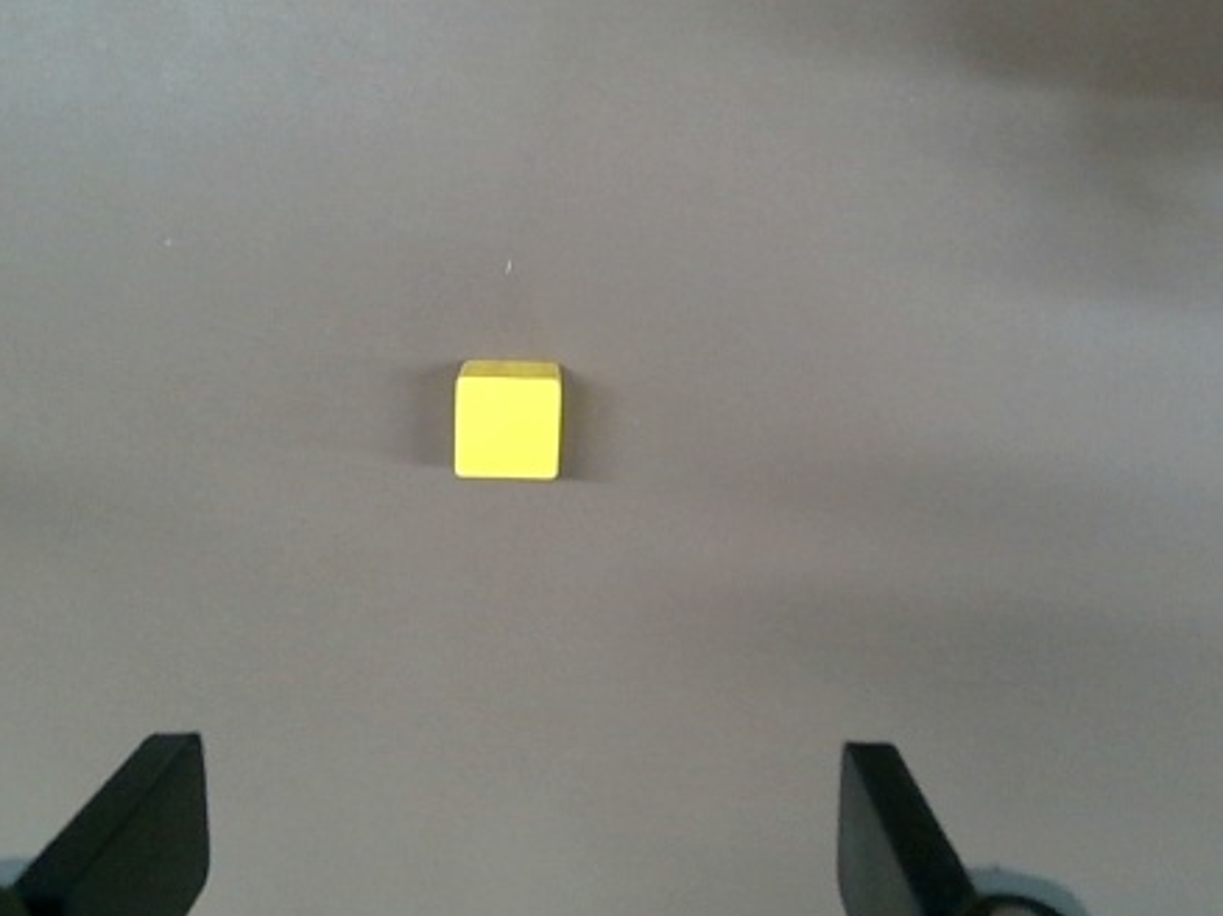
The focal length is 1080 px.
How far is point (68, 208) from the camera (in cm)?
54.4
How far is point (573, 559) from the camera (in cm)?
58.1
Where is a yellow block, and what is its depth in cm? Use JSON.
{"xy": [509, 420], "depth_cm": 51.7}
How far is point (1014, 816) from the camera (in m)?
0.61
